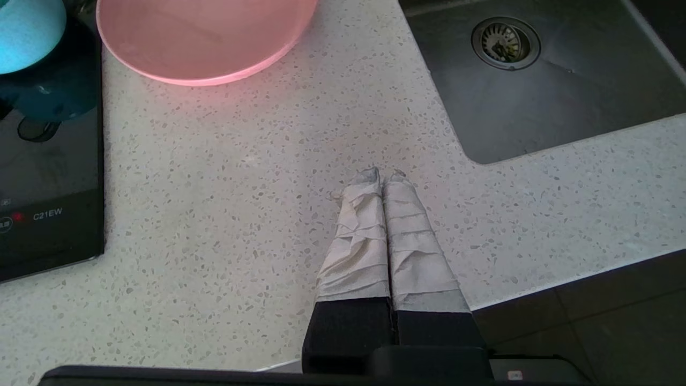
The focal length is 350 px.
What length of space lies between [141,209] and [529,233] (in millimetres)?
290

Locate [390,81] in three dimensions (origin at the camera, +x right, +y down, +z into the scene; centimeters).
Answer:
(4.2, -10.1, 30.9)

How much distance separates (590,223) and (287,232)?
226mm

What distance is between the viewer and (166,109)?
298mm

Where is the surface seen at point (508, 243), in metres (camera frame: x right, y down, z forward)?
(0.121, 0.035, 0.255)

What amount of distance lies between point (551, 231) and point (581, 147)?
0.263ft

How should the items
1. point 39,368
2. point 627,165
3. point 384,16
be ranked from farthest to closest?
1. point 384,16
2. point 627,165
3. point 39,368

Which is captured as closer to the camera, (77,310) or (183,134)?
(77,310)

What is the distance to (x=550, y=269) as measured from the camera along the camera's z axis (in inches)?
9.71

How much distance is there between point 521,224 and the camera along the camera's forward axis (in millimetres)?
260

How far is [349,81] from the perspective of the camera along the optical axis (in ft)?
1.013

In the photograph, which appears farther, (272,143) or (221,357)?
(272,143)

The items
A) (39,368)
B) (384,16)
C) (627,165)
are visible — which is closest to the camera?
(39,368)

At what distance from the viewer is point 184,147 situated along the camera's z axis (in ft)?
0.927

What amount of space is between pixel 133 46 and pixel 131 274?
21.0cm

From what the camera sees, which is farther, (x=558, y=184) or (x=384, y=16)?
(x=384, y=16)

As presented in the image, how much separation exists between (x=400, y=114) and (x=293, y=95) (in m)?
0.092

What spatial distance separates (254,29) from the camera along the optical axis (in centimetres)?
34.6

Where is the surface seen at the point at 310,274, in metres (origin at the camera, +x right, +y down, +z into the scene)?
(-0.023, 0.055, 0.248)

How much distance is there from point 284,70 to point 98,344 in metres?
0.253

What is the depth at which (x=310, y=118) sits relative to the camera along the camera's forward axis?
0.963ft

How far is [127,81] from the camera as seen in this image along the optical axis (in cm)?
31.0

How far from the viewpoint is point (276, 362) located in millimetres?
226
